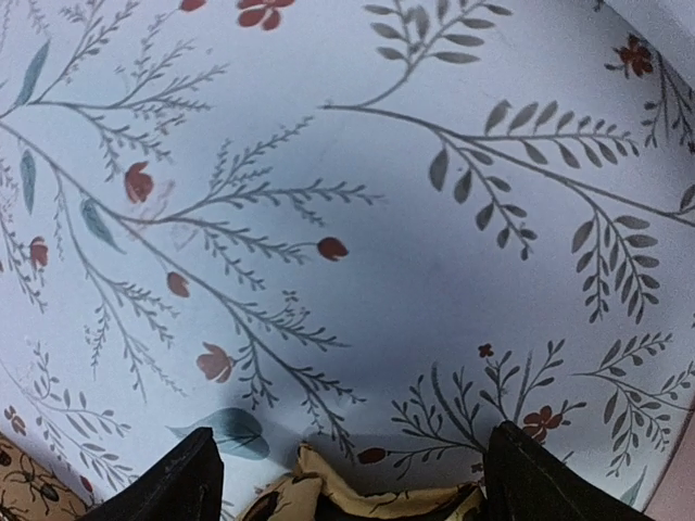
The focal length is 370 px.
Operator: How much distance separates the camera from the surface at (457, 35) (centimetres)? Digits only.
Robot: 8.0
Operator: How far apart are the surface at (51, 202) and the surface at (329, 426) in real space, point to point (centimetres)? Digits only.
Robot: 11.5
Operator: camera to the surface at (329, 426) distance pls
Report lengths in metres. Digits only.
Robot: 0.097
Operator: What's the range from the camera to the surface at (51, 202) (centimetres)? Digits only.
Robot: 9.5
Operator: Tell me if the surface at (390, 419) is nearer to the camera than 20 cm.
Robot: yep
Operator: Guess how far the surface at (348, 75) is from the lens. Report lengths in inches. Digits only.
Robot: 3.3
